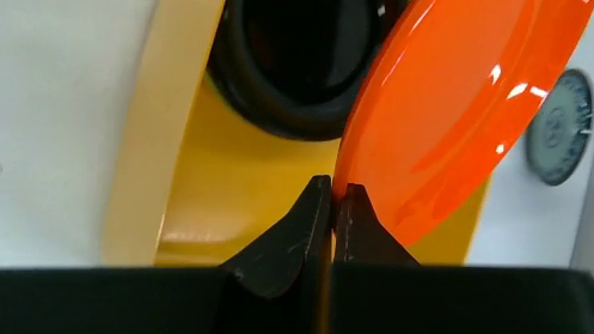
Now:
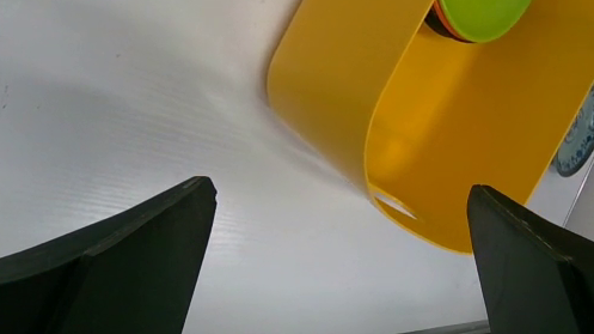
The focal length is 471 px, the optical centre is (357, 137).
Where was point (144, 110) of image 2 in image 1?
out of view
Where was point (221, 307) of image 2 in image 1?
out of view
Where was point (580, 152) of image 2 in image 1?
[572, 150]
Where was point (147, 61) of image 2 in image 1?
out of view
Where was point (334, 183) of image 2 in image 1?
hidden
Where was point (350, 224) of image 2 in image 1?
out of view
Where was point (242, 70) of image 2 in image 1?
[68, 256]
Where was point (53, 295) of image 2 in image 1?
on the gripper
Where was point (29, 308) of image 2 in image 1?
on the gripper
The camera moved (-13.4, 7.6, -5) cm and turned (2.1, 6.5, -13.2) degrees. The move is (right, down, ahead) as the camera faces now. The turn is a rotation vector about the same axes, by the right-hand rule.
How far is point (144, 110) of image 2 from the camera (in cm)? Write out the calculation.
In image 1: out of view, so can't triangulate
Estimated depth ≈ 26.0 cm
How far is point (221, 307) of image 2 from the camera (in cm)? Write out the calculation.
In image 1: out of view, so can't triangulate
Estimated depth ≈ 34.7 cm
